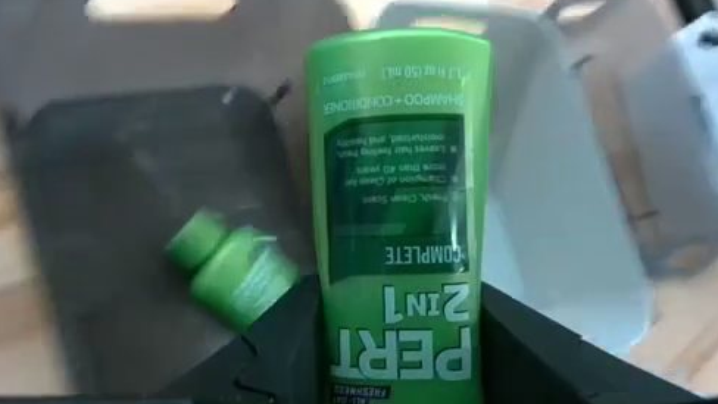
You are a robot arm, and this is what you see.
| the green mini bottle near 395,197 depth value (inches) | 3.3 |
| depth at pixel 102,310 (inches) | 7.9 |
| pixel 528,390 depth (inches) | 2.8 |
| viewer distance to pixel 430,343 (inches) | 3.3 |
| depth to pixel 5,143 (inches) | 7.8 |
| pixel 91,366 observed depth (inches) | 7.6 |
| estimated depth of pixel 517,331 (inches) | 3.1 |
